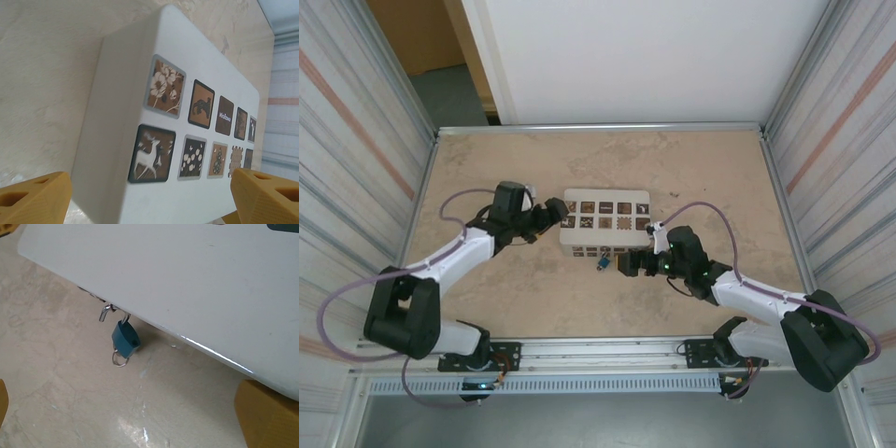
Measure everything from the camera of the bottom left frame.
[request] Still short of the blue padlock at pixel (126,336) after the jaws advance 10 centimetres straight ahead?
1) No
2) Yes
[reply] 1) No
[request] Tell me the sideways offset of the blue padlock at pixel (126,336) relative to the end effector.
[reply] Right by 0.4 centimetres.
